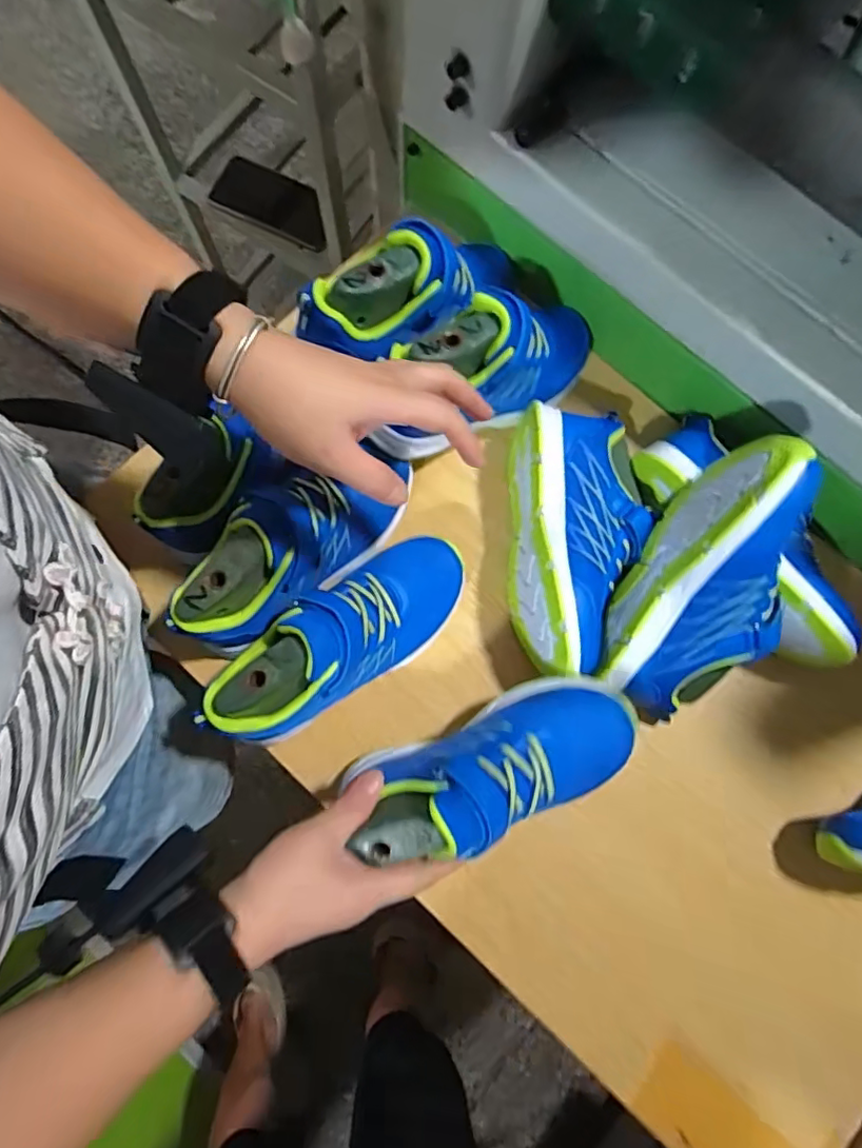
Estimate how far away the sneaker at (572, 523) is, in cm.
49.8
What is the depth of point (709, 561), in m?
0.41
